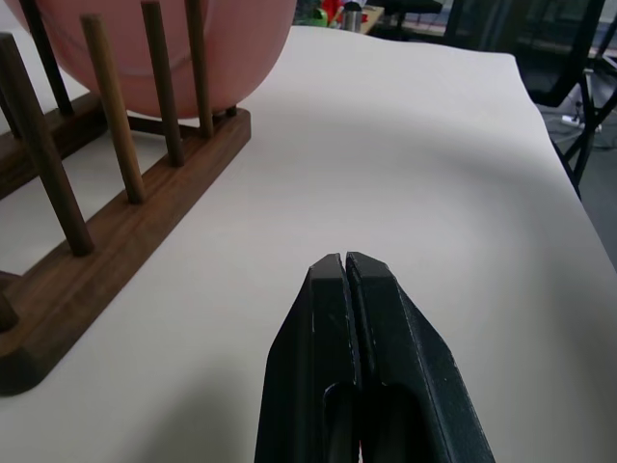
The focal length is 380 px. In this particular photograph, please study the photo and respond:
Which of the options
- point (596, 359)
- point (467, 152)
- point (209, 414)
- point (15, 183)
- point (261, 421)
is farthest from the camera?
point (467, 152)

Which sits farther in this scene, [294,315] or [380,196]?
[380,196]

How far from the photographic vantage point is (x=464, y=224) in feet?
0.711

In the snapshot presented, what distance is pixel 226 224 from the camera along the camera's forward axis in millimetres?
199

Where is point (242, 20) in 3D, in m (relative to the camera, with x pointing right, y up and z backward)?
(-0.034, 0.110, -0.197)

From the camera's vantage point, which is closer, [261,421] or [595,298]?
[261,421]

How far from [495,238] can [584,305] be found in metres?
0.052

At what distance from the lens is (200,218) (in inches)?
7.94

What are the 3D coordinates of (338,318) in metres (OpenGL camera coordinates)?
(0.006, -0.016, -0.069)

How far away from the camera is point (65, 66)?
0.239 metres

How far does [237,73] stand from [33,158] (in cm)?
13.0

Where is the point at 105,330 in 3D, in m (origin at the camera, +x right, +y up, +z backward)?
(-0.076, -0.037, -0.144)

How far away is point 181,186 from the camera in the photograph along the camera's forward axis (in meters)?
0.196

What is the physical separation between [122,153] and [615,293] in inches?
9.35

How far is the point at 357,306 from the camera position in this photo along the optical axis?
2.92 inches

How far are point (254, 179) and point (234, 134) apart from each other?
3.9cm

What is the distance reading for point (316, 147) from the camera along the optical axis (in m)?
0.275

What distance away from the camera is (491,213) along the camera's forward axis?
0.228m

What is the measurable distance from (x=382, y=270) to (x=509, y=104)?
0.382 meters

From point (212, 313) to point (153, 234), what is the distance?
0.166ft

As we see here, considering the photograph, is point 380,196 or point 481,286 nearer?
point 481,286

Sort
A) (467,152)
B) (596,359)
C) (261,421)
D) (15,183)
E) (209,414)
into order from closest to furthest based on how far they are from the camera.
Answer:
(261,421)
(209,414)
(596,359)
(15,183)
(467,152)

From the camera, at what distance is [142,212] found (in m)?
0.173
